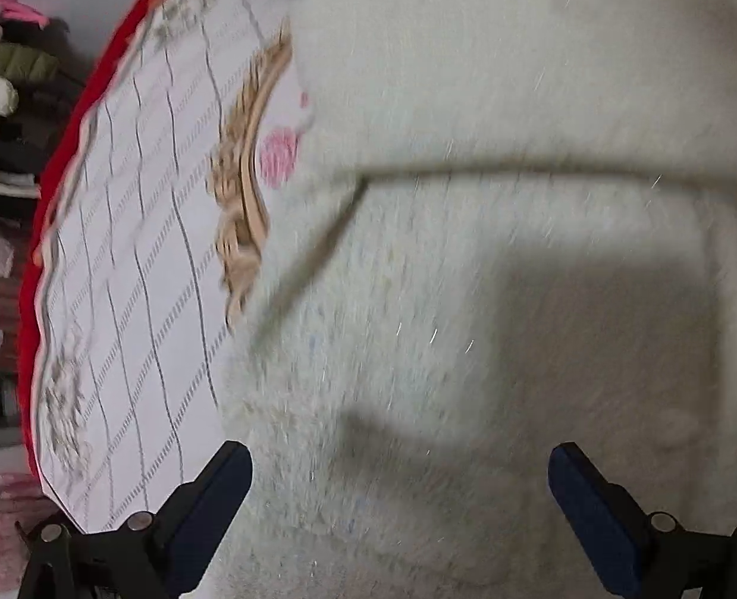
For this image, is the camera closer to the white patterned cloth at (126,321) or not, when compared with the large cream fuzzy jacket at (513,291)? Return JSON. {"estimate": false}
Given the surface at (178,138) and the surface at (162,531), return the one closer to the camera. Return JSON. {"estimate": "surface at (162,531)"}
How far does the camera sit from the surface at (632,186) in mm? Return JSON. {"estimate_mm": 124}
What's the 3D distance the large cream fuzzy jacket at (513,291) to the surface at (445,363) in mm? Return JSON. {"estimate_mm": 41}
How far is the surface at (622,267) from me, looking through this camera in mm? Return JSON. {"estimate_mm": 123}
Check whether the distance from the camera to the surface at (115,234) exceeds 600 mm. Return JSON. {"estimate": false}
